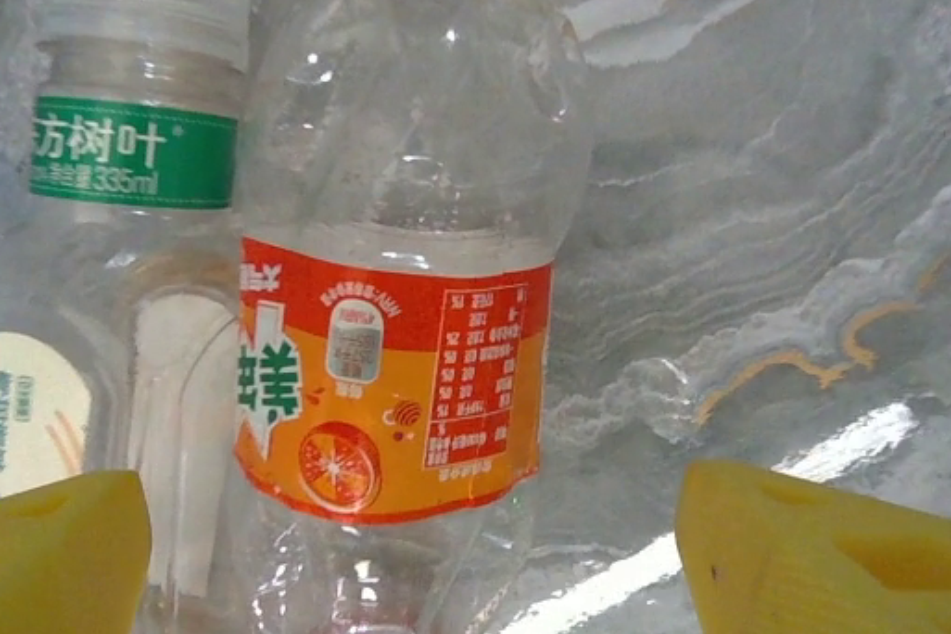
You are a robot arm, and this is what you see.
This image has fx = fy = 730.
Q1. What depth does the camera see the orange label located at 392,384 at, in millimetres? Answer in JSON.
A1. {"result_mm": 112}

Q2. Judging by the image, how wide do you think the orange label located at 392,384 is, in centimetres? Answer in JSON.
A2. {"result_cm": 5.4}

